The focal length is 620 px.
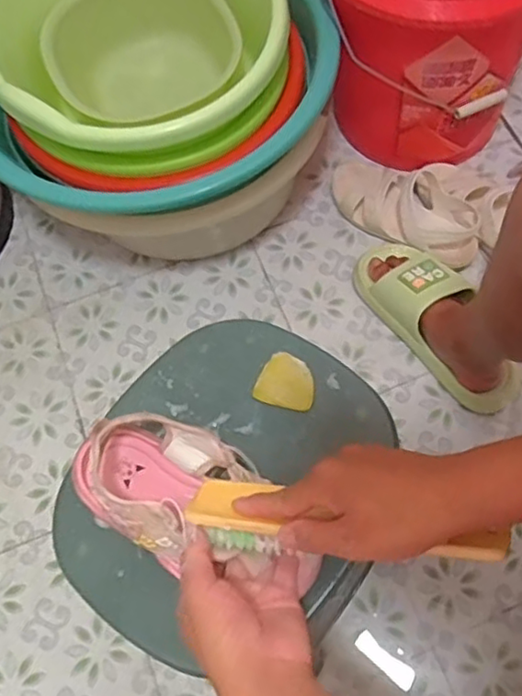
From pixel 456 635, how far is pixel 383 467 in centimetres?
46.4

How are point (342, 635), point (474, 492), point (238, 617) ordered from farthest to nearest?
point (342, 635) > point (238, 617) > point (474, 492)

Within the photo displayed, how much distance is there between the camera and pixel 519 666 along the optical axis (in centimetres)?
67.6

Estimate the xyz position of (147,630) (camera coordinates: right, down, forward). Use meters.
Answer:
(-0.082, 0.213, 0.483)

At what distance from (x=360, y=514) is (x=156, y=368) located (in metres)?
0.28

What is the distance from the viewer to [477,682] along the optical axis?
2.214 ft

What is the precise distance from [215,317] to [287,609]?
55.5 cm

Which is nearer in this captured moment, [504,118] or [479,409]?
[479,409]

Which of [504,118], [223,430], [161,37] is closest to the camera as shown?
[223,430]

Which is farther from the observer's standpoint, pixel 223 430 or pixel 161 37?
pixel 161 37

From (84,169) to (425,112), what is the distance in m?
0.45

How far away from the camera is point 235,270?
931mm

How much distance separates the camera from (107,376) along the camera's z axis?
35.05 inches

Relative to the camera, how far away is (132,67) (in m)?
0.91

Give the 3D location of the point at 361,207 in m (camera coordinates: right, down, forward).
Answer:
(0.152, -0.207, 0.911)

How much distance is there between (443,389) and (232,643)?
0.54 m

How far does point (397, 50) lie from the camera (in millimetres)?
761

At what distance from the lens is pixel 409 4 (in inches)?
26.88

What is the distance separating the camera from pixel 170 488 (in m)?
0.51

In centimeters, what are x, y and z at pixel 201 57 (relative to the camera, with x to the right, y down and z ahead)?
(-7.8, -41.1, 90.4)

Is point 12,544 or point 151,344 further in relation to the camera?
point 151,344

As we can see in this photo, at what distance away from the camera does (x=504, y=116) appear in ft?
3.29

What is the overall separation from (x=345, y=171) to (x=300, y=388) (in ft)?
1.73
